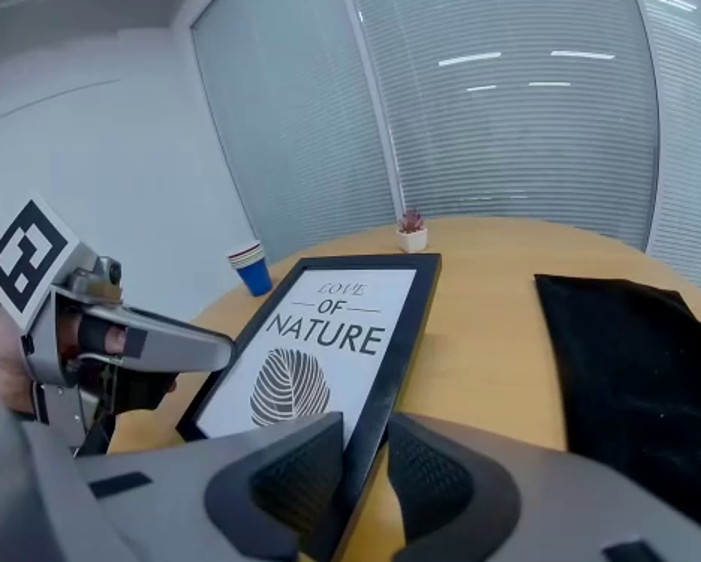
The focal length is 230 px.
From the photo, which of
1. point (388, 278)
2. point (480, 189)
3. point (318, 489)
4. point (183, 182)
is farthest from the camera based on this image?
point (183, 182)

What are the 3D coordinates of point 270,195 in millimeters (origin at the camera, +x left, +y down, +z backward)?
(512, -549, -1380)

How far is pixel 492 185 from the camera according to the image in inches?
30.76

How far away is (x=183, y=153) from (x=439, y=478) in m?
1.895

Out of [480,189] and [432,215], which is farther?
[432,215]

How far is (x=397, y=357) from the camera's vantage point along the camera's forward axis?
0.411 ft

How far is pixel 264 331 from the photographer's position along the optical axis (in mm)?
190

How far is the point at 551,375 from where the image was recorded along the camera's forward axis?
0.502 feet

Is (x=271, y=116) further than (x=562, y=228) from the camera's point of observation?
Yes

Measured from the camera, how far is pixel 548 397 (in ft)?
0.448

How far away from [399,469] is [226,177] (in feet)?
6.045

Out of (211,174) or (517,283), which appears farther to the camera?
(211,174)

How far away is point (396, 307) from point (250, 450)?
11.4 centimetres

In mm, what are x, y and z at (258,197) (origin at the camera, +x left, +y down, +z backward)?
(616, -566, -1435)

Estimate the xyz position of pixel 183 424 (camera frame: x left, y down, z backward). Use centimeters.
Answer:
(13.5, 11.1, -13.7)

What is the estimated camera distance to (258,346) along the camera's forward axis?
17.9 cm

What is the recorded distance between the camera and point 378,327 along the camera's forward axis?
0.143m

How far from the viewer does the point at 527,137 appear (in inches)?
24.66

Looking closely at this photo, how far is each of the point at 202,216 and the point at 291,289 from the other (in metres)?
1.567

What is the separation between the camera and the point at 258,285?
46.6cm

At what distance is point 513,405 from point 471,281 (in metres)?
0.218

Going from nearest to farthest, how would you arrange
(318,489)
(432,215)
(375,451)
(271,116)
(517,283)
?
(318,489) < (375,451) < (517,283) < (432,215) < (271,116)

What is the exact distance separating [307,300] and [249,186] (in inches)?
60.40
